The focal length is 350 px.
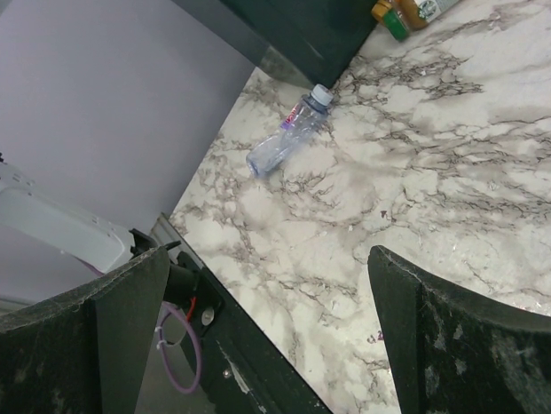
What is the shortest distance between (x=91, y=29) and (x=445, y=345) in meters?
0.787

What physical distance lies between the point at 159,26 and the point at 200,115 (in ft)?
0.656

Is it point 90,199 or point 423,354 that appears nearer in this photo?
point 423,354

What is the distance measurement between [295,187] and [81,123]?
1.541 feet

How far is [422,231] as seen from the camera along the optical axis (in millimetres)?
360

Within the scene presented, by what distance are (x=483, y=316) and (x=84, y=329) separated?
93mm

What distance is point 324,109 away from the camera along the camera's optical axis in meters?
0.539

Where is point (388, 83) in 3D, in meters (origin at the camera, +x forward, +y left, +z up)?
(0.482, -0.158, 0.173)

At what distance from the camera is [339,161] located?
0.489 m

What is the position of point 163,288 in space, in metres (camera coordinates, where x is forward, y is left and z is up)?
(0.145, 0.047, -0.034)

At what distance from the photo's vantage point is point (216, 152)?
778 millimetres

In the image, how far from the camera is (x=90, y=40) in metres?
0.661

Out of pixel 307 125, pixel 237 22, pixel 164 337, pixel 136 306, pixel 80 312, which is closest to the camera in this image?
pixel 80 312

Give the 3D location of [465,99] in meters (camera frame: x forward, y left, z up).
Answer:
(0.385, -0.214, 0.121)

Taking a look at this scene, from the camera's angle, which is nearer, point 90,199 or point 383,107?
point 383,107

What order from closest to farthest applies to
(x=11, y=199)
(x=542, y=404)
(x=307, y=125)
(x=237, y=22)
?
1. (x=542, y=404)
2. (x=11, y=199)
3. (x=237, y=22)
4. (x=307, y=125)

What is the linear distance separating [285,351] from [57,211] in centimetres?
33.6

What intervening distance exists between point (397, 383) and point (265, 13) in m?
0.465

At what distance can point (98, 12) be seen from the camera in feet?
2.148

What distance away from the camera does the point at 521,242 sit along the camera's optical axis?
0.292 meters

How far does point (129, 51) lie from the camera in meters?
0.701

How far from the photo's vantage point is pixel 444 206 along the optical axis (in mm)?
353

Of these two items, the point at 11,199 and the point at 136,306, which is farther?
the point at 11,199
